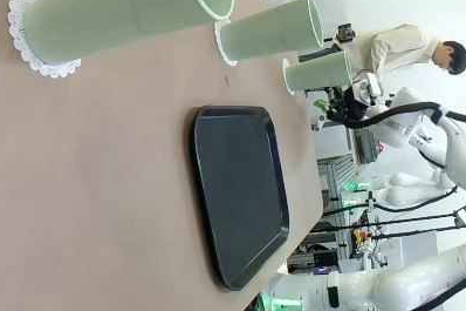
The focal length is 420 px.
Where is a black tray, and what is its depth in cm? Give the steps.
Pixel: (233, 140)
Opposite edges: (226, 107), (256, 272)
Size in pixels = √((256 - 226)² + (272 - 107)²) = 168 px
Real size ≈ 28.1 cm
Distance = focal length × real size / size in pixels = 420 × 28.1 / 168 = 70.2 cm
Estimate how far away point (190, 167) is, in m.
0.553
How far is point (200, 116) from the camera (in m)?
0.579
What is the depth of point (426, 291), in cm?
97.2
